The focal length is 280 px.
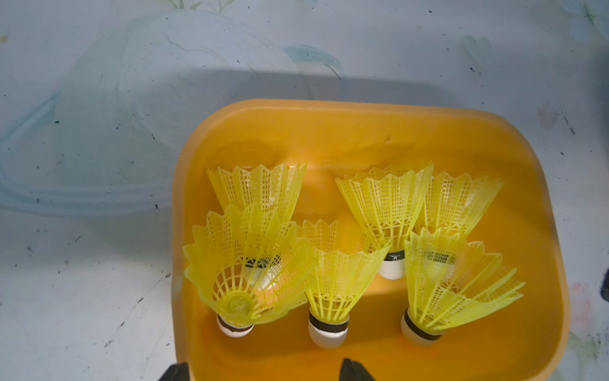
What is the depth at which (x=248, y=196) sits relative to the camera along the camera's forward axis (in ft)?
0.512

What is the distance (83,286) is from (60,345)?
0.034 meters

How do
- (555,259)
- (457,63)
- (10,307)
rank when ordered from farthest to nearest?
(457,63) > (555,259) > (10,307)

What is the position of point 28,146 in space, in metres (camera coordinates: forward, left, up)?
(0.159, 0.182, 0.028)

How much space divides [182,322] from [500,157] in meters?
0.223

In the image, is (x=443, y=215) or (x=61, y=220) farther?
(x=443, y=215)

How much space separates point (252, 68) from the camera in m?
0.229

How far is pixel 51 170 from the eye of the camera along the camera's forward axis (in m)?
0.161

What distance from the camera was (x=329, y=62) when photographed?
0.258 meters

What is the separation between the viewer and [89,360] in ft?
0.485

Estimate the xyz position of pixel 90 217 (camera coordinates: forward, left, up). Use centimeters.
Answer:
(16.4, 14.3, -1.7)

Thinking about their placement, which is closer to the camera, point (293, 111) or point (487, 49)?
point (293, 111)

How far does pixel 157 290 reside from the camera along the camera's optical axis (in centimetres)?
17.0

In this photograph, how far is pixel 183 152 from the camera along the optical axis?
0.432ft

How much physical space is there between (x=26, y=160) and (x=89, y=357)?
4.97 inches

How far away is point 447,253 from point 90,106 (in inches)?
10.62

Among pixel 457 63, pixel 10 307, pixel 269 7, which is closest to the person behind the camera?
pixel 10 307

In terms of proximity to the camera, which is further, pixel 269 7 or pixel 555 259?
pixel 269 7

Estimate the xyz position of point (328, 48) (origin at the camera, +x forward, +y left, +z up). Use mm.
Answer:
(260, -18, 117)

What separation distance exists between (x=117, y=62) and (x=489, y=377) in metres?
0.322

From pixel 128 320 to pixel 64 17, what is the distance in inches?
8.14

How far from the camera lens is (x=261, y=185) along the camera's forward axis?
0.154 meters

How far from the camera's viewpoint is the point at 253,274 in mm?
159
